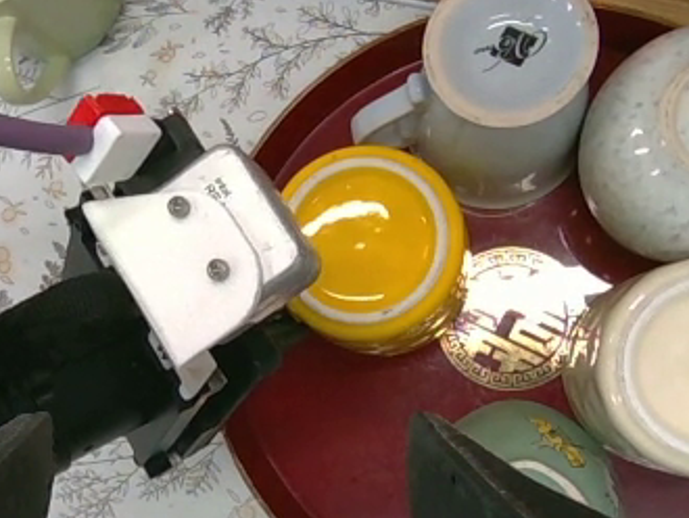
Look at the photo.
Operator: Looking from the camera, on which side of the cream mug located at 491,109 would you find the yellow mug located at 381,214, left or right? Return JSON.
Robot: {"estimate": "left"}
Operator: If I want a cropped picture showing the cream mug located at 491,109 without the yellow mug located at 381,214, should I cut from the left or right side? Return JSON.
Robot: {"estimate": "left"}
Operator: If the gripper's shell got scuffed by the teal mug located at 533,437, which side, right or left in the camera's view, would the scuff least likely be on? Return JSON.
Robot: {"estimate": "left"}
